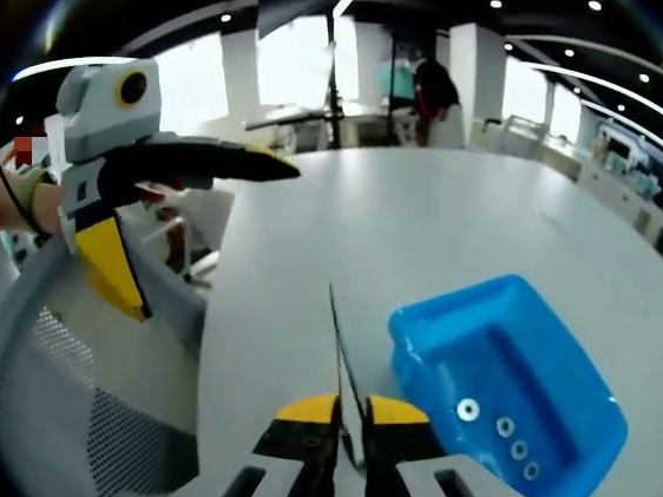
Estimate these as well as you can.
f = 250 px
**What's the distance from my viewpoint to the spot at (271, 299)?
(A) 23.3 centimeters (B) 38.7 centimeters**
A

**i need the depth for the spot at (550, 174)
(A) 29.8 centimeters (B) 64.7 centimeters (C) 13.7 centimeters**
B

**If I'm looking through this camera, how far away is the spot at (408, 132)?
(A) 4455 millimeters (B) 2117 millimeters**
B

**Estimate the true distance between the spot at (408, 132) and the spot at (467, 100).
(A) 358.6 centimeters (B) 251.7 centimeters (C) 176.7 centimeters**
C

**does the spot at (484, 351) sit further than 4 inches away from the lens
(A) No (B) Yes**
B

